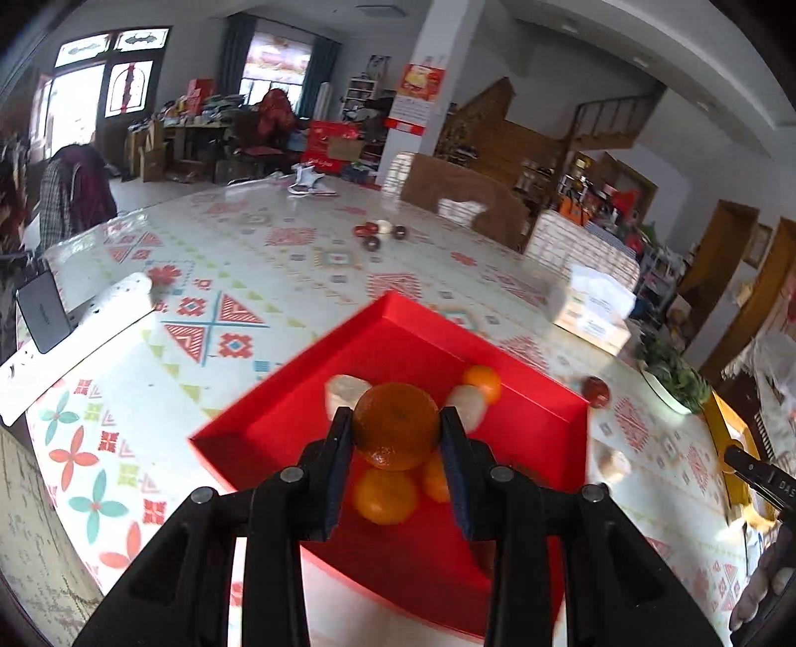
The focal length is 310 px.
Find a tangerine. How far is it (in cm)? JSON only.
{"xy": [396, 418], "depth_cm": 10.8}
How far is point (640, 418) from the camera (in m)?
0.320
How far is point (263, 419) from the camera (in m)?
0.196
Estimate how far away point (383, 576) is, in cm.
13.4
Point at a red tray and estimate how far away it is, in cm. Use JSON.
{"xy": [418, 565], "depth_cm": 14.5}
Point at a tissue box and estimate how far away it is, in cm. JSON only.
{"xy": [570, 313], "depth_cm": 41.7}
